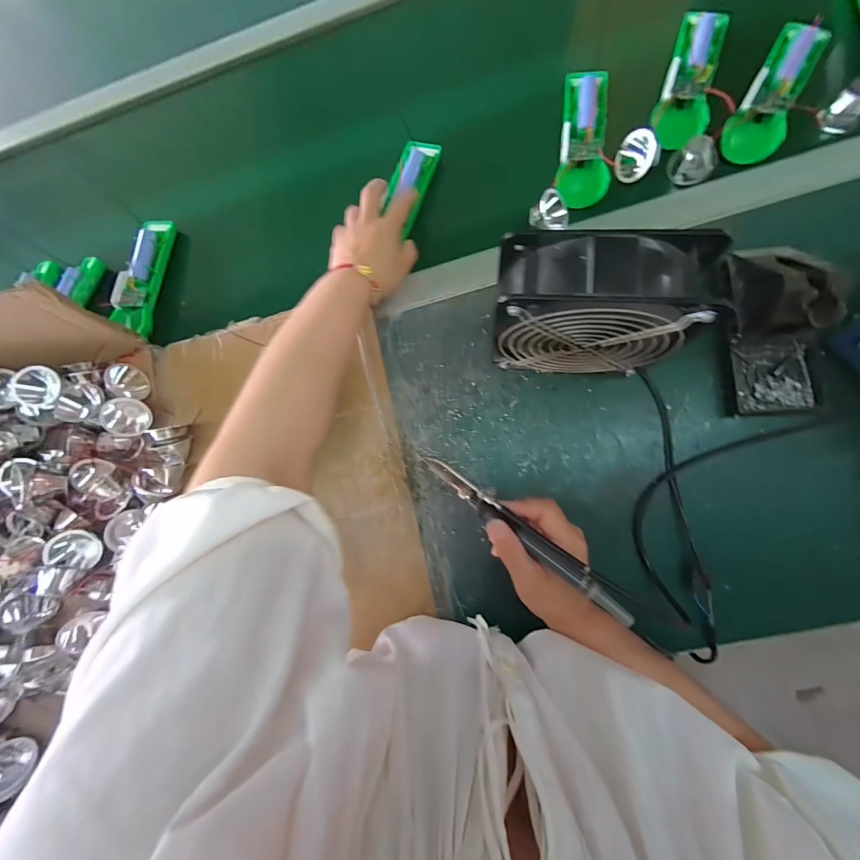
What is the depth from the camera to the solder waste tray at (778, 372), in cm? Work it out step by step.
Opposite edges: (730, 376), (812, 376)
True span parallel to the image plane: about 8.0 cm
Span in pixels = 812 - 730 = 82 px
Focal length: about 360 px
Depth = focal length * true span / span in pixels = 360 * 8.0 / 82 = 35.1 cm
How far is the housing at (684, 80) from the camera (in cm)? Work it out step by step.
Opposite edges: (715, 11), (669, 151)
True span parallel to the image plane: about 15.7 cm
Span in pixels = sqrt((715 - 669)^2 + (151 - 11)^2) = 147 px
Depth = focal length * true span / span in pixels = 360 * 15.7 / 147 = 38.4 cm
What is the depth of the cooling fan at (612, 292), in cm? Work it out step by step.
Opposite edges: (495, 307), (730, 306)
True span parallel to the image plane: about 19.9 cm
Span in pixels = sqrt((730 - 495)^2 + (307 - 306)^2) = 235 px
Depth = focal length * true span / span in pixels = 360 * 19.9 / 235 = 30.5 cm
